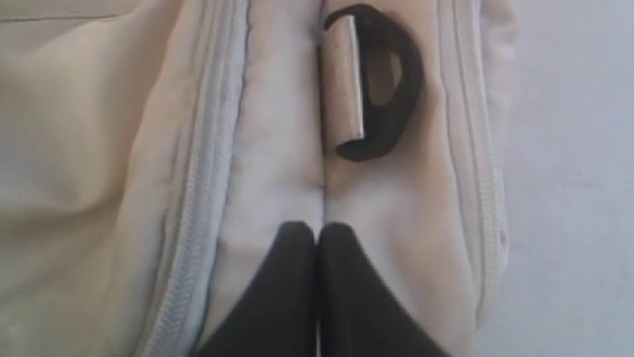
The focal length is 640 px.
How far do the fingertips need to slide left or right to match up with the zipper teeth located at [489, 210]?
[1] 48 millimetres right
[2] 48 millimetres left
1
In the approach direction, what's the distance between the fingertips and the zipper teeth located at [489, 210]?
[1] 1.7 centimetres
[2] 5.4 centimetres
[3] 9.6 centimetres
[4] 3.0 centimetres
2
